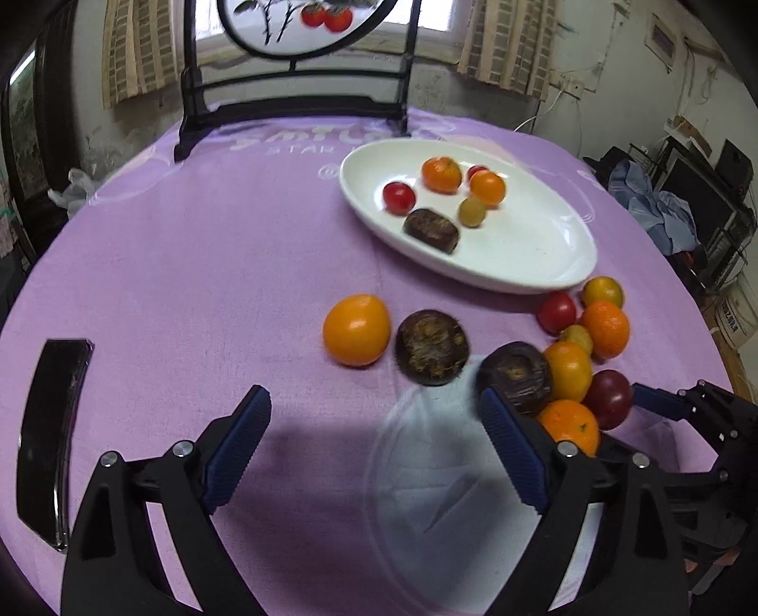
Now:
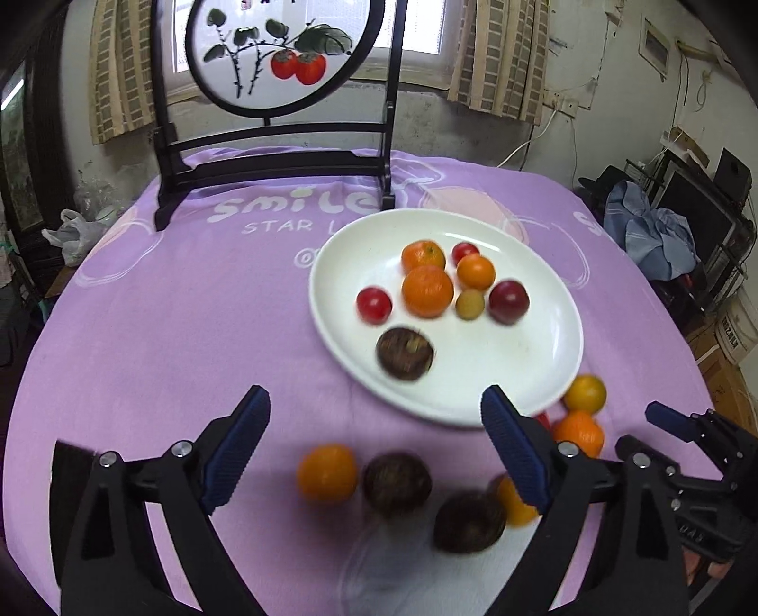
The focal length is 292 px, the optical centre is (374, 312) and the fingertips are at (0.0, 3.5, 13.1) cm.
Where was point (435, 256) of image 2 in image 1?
[453, 166]
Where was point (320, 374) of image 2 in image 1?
[346, 251]
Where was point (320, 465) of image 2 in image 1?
[346, 311]
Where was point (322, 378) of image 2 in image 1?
[347, 255]
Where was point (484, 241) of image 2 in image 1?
[496, 169]
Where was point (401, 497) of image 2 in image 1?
[438, 356]
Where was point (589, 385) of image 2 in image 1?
[607, 285]
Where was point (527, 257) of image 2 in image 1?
[537, 186]
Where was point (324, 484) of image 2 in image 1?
[352, 334]
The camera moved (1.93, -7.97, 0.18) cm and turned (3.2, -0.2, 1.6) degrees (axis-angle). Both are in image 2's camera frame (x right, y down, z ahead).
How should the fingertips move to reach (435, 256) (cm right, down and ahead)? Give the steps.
In image 1: (453, 166)
Lens distortion: too large to triangulate
Depth ≈ 26.7 cm
Right of the camera ≈ 5.7 cm
Down from the camera ≈ -5.3 cm
From the fingertips = (right, down, depth) - fingertips = (5.7, -5.3, 26.7) - (0.0, 3.5, 13.1) = (5.7, -8.8, 13.6) cm
Would closing now pinch that exact spot? no
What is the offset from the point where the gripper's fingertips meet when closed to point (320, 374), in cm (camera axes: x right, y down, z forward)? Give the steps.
In image 1: (346, 251)
Lens distortion: small
With the camera's turn undone = (346, 251) rotated by (-3.2, 0.2, -1.6) degrees = (346, 269)
Parallax in y = 269 - 374 = -105 px
Pixels from centre = 269 - 312 = -43 px
Depth = (focal length · move down - pixels from centre · move ahead) / parallax = (292 · (-7.97) - (-43) · 0.18) / (-105) = (-2327.24 - (-7.74)) / (-105) = -2319.5 / (-105) = 22.1 cm
Right of the camera ≈ -4.2 cm
Down from the camera ≈ 4.8 cm
From the fingertips = (right, down, depth) - fingertips = (-4.2, 4.8, 22.1) - (0.0, 3.5, 13.1) = (-4.2, 1.3, 9.0) cm
Would closing now pinch that exact spot? no
